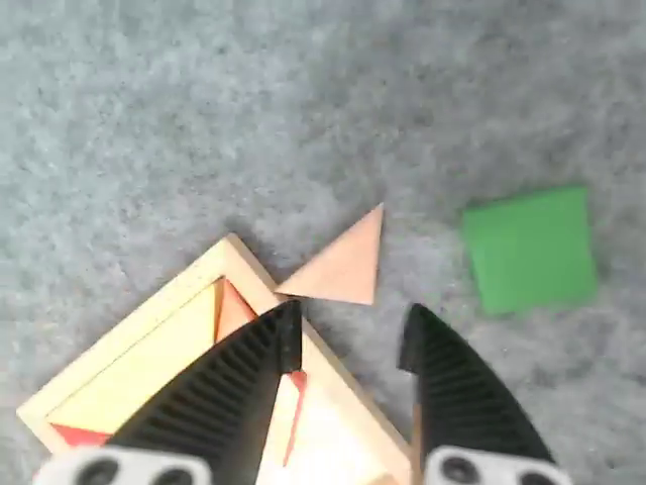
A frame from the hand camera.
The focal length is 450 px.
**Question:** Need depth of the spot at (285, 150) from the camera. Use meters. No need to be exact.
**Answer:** 0.16 m

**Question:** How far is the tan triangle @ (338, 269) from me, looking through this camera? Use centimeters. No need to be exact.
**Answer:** 16 cm

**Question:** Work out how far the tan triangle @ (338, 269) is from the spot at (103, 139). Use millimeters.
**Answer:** 96 mm

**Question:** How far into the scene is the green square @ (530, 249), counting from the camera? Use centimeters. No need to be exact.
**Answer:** 14 cm

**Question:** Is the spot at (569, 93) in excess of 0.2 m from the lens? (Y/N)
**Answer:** N

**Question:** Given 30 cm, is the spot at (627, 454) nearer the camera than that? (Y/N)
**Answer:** Y

